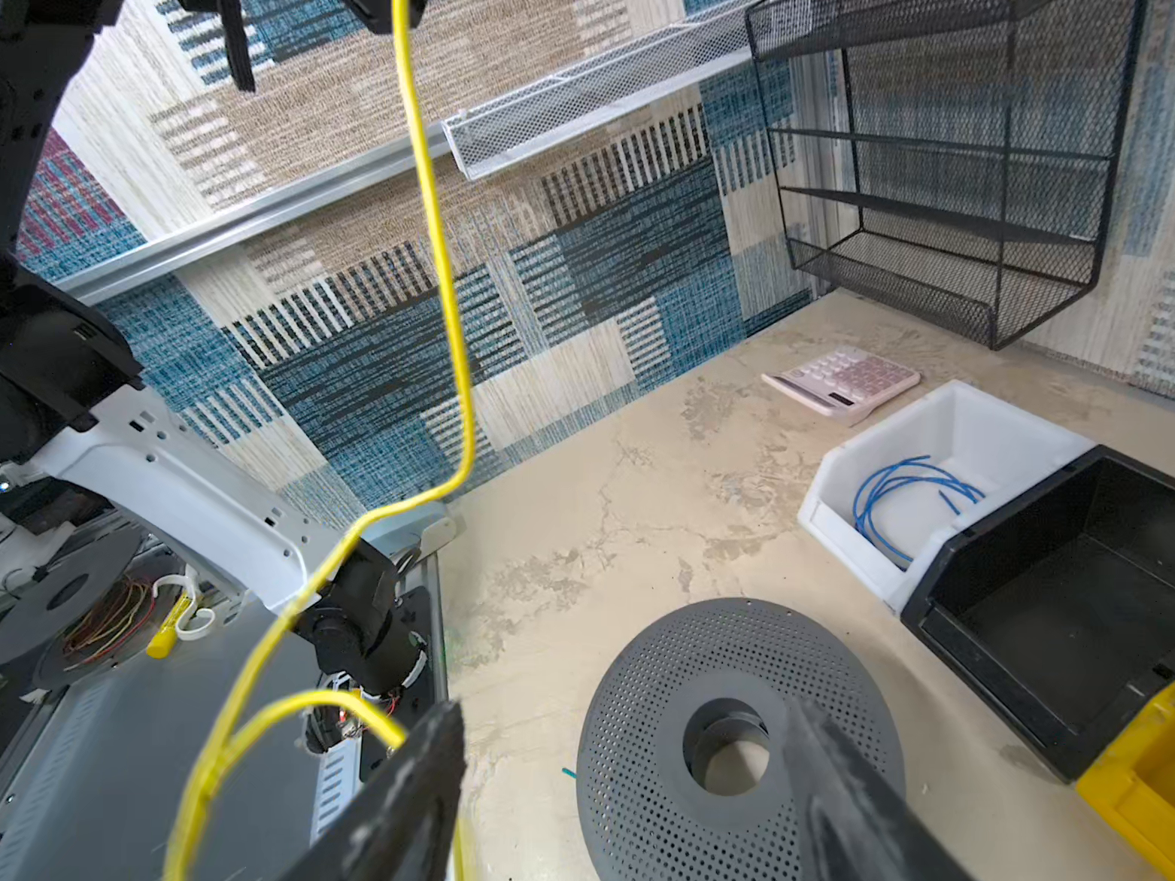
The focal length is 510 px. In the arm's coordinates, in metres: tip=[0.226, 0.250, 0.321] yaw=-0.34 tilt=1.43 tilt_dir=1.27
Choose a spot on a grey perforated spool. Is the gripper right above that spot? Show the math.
Grey perforated spool: at (680, 844)
Where the gripper would land: below the image
Gap right in the image ≈ -0.040 m
Gap up in the image ≈ 0.065 m
Image right, in the arm's axes = (cos(yaw), sin(yaw)) = (cos(-0.34), sin(-0.34)) = (0.943, -0.333)
Image up, in the arm's axes = (-sin(yaw), cos(yaw)) = (0.333, 0.943)
Move = gap right × image right + gap up × image up = -0.040 × (0.943, -0.333) + 0.065 × (0.333, 0.943) = (-0.016, 0.075) m
Goal = tip + move = (0.226, 0.250) + (-0.016, 0.075) = (0.210, 0.325) m
Distance to move = √((-0.016)² + 0.075²) = 0.077 m
Lined up (within 0.02 m)? 0.077 ≥ 0.02, so no
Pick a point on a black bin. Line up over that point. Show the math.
Black bin: at (1076, 599)
Where the gripper would land: below the image
Gap right in the image ≈ 0.258 m
Gap up in the image ≈ 0.191 m
Image right, in the arm's axes = (cos(yaw), sin(yaw)) = (cos(-0.34), sin(-0.34)) = (0.943, -0.333)
Image up, in the arm's axes = (-sin(yaw), cos(yaw)) = (0.333, 0.943)
Move = gap right × image right + gap up × image up = 0.258 × (0.943, -0.333) + 0.191 × (0.333, 0.943) = (0.307, 0.094) m
Goal = tip + move = (0.226, 0.250) + (0.307, 0.094) = (0.533, 0.344) m
Distance to move = √(0.307² + 0.094²) = 0.321 m
Lined up already (within 0.02 m)? 0.321 ≥ 0.02, so no
